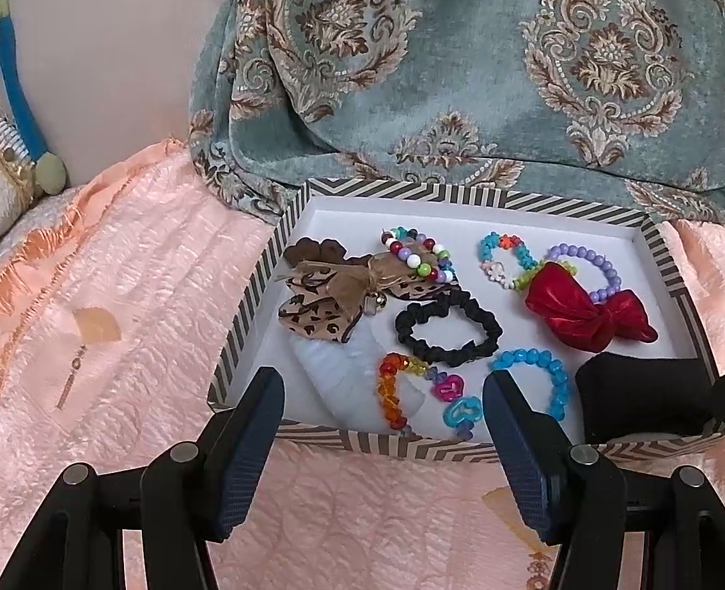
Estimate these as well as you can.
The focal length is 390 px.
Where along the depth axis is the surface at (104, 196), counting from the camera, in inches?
16.6
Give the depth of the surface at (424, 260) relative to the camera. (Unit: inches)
11.3
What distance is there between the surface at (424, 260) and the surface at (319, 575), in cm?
22.0
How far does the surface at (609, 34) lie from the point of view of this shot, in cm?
29.8
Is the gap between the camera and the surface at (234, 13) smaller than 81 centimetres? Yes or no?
Yes
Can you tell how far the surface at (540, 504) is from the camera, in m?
0.066
